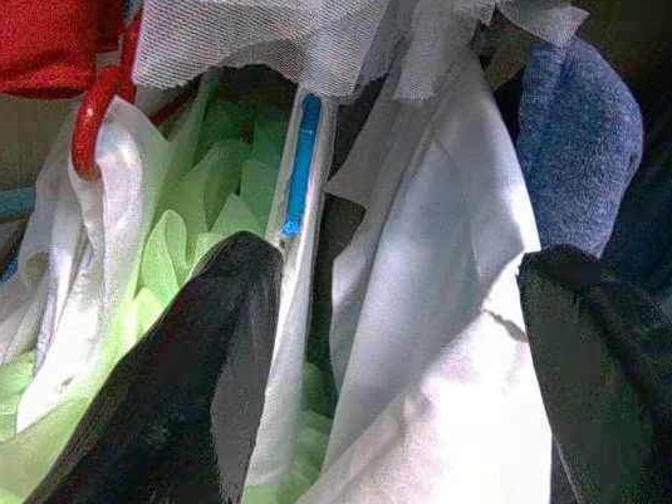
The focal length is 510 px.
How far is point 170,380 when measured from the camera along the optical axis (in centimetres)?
6.2

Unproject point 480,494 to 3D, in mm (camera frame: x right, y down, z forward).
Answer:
(41, 69, 145)

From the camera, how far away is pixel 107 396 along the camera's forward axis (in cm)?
6.2

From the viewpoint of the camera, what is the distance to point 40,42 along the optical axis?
0.14m

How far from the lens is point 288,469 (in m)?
0.28

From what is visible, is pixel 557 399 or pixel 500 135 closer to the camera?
pixel 557 399

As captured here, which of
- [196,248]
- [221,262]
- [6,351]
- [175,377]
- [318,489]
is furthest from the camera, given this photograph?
[6,351]

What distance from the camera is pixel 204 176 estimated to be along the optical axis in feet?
0.93

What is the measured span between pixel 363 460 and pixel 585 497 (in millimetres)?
104

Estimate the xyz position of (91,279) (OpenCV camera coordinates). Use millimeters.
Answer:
(-102, 11, 215)

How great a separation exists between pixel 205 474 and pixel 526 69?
182 millimetres

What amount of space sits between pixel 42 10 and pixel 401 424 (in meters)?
0.16

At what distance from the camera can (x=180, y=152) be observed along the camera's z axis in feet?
0.89

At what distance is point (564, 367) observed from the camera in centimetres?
8.1

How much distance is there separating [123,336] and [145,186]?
0.07 metres

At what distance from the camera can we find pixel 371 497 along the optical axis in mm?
159

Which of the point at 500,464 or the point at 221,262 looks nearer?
the point at 221,262
